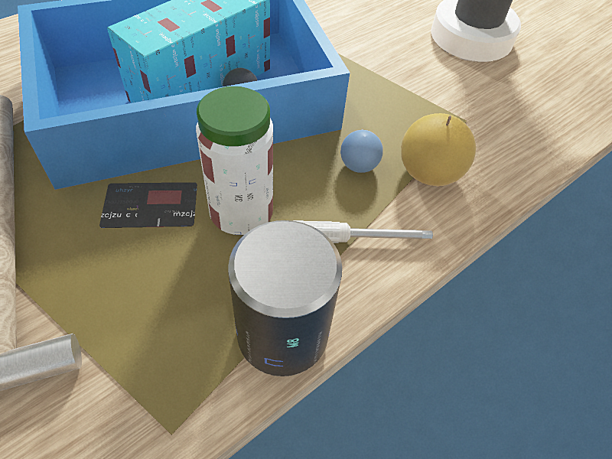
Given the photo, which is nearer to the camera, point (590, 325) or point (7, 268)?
point (7, 268)

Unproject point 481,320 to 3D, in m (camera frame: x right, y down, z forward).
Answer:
(0.403, 0.210, 1.165)

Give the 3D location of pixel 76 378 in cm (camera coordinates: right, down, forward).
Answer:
(-17.5, 11.3, 38.7)

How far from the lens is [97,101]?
0.56 m

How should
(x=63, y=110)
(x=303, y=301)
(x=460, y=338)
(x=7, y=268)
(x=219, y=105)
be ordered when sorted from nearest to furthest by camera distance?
(x=303, y=301)
(x=219, y=105)
(x=7, y=268)
(x=63, y=110)
(x=460, y=338)

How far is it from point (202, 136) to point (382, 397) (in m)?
0.82

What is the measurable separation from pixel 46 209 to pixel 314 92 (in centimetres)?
28.0

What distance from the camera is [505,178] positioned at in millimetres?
534

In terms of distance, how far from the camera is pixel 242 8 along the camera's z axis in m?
0.53

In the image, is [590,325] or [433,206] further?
[590,325]

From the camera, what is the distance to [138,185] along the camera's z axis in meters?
0.50

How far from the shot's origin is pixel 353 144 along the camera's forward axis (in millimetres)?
496

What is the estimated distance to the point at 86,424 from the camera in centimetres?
36.8

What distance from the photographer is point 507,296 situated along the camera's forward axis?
120.7cm

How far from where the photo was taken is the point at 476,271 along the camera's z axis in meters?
1.24

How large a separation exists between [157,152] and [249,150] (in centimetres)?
15.5

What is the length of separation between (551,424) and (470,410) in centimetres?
16.4
